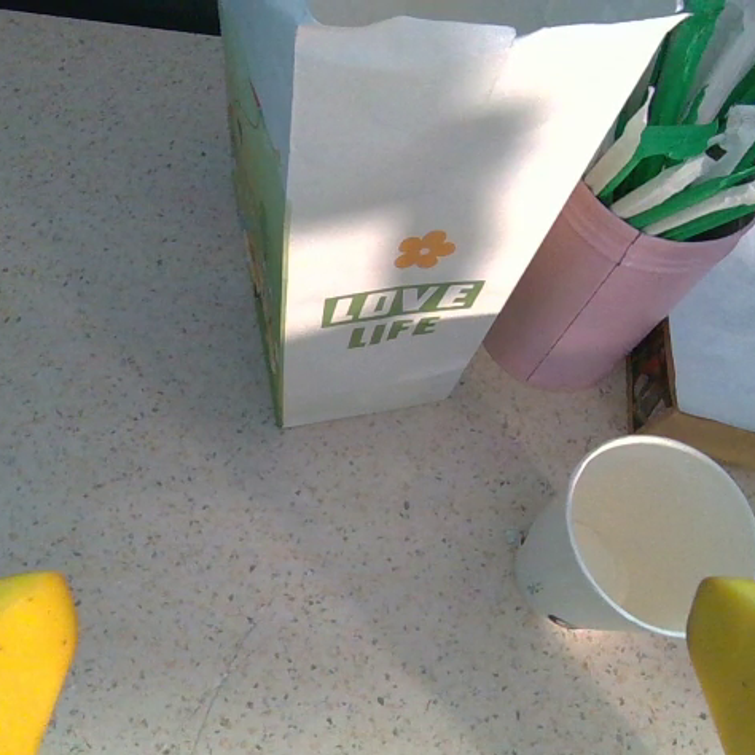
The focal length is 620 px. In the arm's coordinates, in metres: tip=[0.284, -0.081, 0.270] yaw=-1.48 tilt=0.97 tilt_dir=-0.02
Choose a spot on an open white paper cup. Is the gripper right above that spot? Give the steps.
Open white paper cup: pixel (647, 539)
Going straight down, the gripper lands at: (306, 678)
Gap right in the image ~ 0.180 m
Gap up in the image ~ 0.069 m
Image right, in the arm's axes = (cos(yaw), sin(yaw)) = (cos(-1.48), sin(-1.48)) = (0.091, -0.996)
Image up, in the arm's axes = (-sin(yaw), cos(yaw)) = (0.996, 0.091)
Move = gap right * image right + gap up * image up = 0.180 * (0.091, -0.996) + 0.069 * (0.996, 0.091) = (0.085, -0.173) m
Goal = tip + move = (0.284, -0.081) + (0.085, -0.173) = (0.369, -0.254) m
Distance to move = sqrt(0.085**2 + (-0.173)**2) = 0.193 m
Lined up (within 0.02 m)? 0.193 >= 0.02, so no
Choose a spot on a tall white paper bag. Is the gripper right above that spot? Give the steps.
Tall white paper bag: pixel (387, 207)
Going straight down, the gripper lands at: (306, 678)
Gap right in the image ~ 0.012 m
Gap up in the image ~ 0.143 m
Image right, in the arm's axes = (cos(yaw), sin(yaw)) = (cos(-1.48), sin(-1.48)) = (0.091, -0.996)
Image up, in the arm's axes = (-sin(yaw), cos(yaw)) = (0.996, 0.091)
Move = gap right * image right + gap up * image up = 0.012 * (0.091, -0.996) + 0.143 * (0.996, 0.091) = (0.144, 0.001) m
Goal = tip + move = (0.284, -0.081) + (0.144, 0.001) = (0.428, -0.080) m
Distance to move = sqrt(0.144**2 + 0.001**2) = 0.144 m
Lined up (within 0.02 m)? 0.144 >= 0.02, so no
